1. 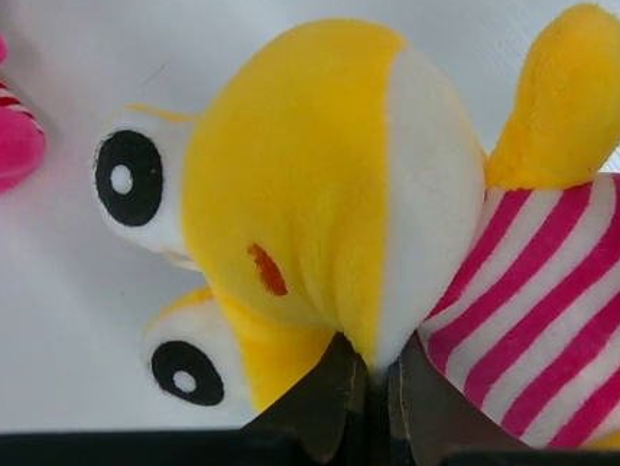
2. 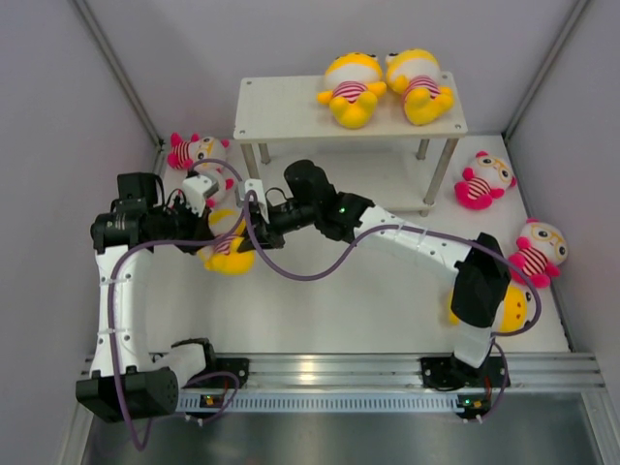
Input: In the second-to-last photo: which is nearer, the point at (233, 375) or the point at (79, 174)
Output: The point at (233, 375)
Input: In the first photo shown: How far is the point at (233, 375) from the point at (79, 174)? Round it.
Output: About 0.28 meters
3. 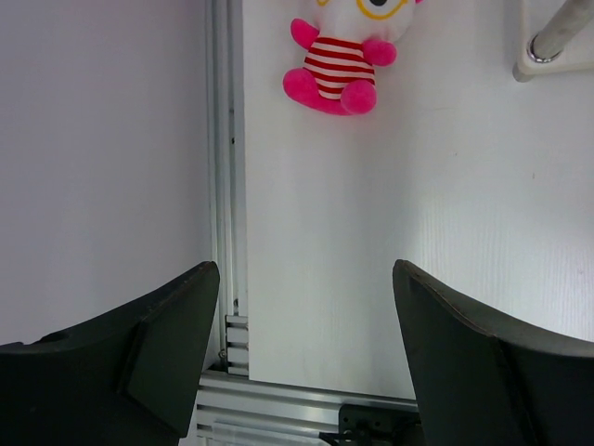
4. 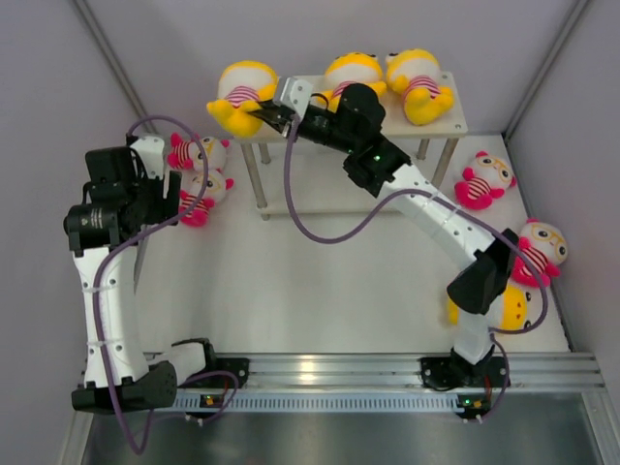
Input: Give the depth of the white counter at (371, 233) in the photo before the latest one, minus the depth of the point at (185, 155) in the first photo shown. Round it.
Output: 0.32 meters
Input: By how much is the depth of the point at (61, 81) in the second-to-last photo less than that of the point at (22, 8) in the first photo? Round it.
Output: 0.07 meters
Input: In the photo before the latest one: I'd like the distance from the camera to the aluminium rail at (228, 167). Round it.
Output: About 0.52 meters
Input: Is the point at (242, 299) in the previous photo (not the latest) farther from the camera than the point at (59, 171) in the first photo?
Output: Yes
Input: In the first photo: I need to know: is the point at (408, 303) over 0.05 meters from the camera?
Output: Yes
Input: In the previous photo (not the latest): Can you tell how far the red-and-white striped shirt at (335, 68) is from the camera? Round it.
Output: About 0.39 meters
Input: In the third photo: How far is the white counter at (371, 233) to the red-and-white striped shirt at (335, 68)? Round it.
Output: About 0.20 meters
